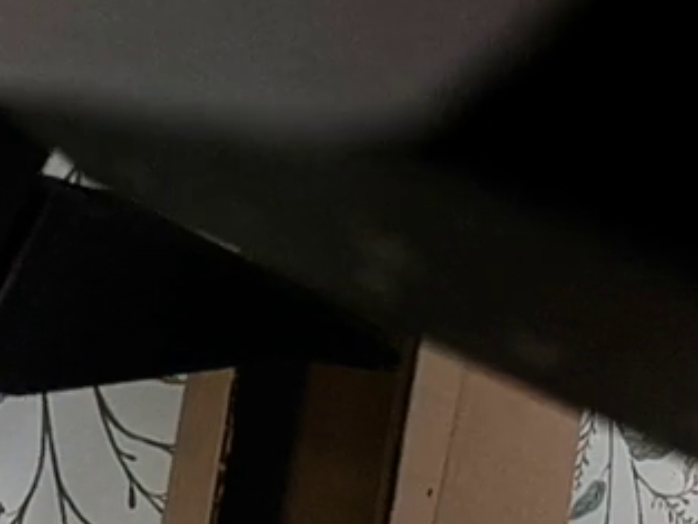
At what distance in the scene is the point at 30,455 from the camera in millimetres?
207

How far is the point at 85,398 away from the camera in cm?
21.6

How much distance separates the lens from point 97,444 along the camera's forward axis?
0.21 meters

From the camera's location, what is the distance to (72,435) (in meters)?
0.21

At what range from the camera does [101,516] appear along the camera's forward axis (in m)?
0.21

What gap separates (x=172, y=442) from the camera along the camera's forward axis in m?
0.23

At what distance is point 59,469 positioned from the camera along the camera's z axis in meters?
0.21
